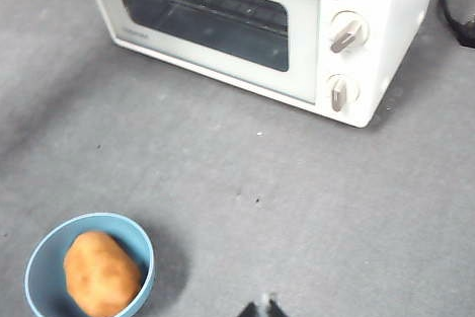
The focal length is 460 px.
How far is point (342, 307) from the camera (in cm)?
45.6
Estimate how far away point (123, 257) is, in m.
0.45
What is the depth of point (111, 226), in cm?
46.8
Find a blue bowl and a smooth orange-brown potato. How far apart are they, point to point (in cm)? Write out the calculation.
Blue bowl: at (51, 302), depth ≈ 44.3 cm
Smooth orange-brown potato: at (102, 276), depth ≈ 42.5 cm
Offset across the image ≈ 6.2 cm
Depth offset = 44.3 − 42.5 = 1.8 cm
Distance = √(offset across the image² + depth offset²) = √(6.2² + 1.8²) = 6.5 cm
